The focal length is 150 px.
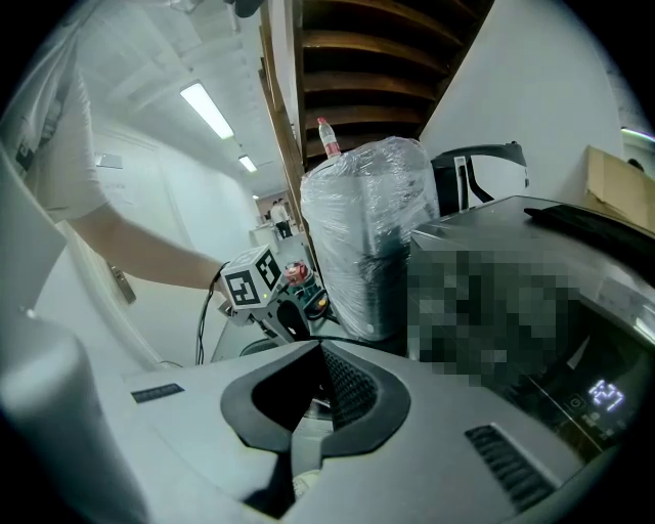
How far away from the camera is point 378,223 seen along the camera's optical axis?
51.9 cm

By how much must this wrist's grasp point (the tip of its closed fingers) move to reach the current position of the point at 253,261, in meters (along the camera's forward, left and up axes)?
(0.090, 0.089, 0.056)

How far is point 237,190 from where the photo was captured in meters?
3.236

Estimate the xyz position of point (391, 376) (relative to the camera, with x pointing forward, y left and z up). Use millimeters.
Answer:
(62, -32, -54)

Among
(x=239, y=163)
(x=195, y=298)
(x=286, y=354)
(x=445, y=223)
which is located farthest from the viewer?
(x=239, y=163)

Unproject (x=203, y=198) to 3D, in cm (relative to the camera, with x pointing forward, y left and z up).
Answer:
(177.4, 173.7, 93.6)

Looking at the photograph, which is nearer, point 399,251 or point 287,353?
point 287,353

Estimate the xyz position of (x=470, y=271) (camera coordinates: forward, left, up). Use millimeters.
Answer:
(137, -163, -9)

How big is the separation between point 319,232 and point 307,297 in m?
0.772

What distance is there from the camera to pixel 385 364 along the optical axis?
7.2cm

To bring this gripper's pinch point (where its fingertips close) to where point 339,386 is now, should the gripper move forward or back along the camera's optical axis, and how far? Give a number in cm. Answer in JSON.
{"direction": "back", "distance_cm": 2.4}

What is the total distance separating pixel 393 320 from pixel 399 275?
9.17 inches

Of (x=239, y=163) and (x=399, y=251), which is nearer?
(x=399, y=251)

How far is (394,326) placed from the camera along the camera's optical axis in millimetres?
679

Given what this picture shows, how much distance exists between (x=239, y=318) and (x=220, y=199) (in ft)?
9.662

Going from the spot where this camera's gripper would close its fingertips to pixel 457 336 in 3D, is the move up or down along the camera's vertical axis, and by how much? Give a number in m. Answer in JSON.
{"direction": "down", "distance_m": 0.049}

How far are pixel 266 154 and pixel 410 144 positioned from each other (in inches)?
152.76

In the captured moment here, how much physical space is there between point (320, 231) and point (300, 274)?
65.8 centimetres

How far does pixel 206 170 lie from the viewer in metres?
1.910

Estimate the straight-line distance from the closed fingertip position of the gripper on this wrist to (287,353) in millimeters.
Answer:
26

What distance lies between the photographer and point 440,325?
0.206 meters

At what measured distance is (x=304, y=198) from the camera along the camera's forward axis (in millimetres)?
795

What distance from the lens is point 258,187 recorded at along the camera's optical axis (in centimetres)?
475.0

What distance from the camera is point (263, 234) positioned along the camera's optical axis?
350.1 cm

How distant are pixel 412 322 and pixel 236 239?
10.077 feet

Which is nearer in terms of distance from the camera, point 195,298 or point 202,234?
point 195,298

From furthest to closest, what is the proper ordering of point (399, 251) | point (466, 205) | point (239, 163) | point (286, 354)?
point (239, 163)
point (466, 205)
point (399, 251)
point (286, 354)
